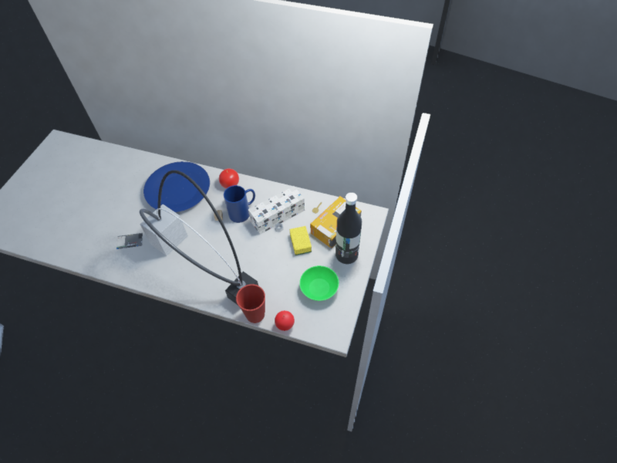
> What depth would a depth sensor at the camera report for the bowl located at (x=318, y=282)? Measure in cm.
151
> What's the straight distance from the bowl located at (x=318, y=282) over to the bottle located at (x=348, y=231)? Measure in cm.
21
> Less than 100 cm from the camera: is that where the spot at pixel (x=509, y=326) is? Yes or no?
No.
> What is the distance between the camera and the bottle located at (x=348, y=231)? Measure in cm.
140
